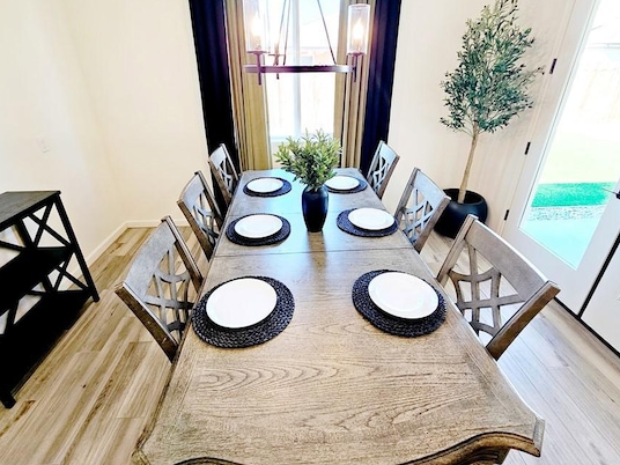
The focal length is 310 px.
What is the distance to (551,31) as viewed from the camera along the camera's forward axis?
7.18 ft

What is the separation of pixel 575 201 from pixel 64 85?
13.1 ft

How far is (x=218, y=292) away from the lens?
111 cm

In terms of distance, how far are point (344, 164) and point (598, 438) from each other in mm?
2506

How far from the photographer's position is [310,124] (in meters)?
3.03

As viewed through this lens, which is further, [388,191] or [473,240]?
[388,191]

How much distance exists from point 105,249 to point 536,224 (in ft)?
12.4

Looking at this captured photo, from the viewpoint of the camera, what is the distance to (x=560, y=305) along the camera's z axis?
7.38ft

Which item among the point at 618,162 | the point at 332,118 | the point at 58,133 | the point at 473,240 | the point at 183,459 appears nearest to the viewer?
the point at 183,459

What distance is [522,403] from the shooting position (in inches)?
31.7

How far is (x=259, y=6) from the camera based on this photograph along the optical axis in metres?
1.19

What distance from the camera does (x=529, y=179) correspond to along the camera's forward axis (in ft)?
8.15

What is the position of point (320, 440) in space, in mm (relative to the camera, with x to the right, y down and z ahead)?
(25, 472, 729)

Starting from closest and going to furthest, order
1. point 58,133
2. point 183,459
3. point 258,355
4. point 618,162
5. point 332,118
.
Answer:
point 183,459 < point 258,355 < point 618,162 < point 58,133 < point 332,118

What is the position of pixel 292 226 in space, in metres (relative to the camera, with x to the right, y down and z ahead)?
(-0.10, -0.04, 1.61)

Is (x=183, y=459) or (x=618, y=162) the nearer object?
(x=183, y=459)

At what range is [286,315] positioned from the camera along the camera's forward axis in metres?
1.05

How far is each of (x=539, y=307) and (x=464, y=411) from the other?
40cm

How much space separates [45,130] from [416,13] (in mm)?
3089

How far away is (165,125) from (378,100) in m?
2.01

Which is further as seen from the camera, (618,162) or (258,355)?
(618,162)

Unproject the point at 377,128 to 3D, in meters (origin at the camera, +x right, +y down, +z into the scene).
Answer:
(0.65, -1.01, 2.90)

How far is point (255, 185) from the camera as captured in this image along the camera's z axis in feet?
6.66
